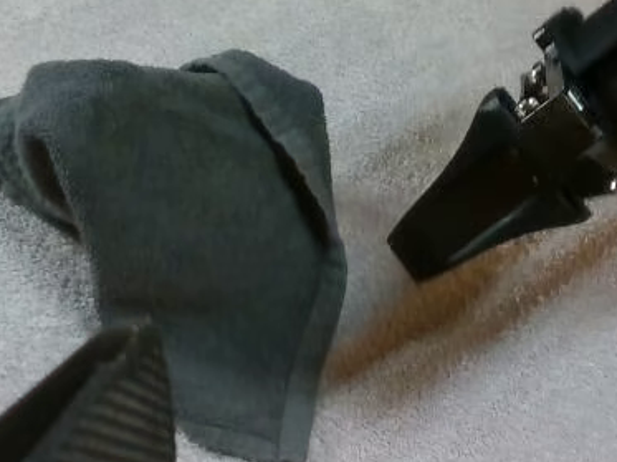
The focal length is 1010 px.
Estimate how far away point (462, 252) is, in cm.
38.0
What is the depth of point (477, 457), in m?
0.445
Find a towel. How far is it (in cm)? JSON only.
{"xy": [189, 174], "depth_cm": 41.8}
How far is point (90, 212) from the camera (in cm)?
39.7
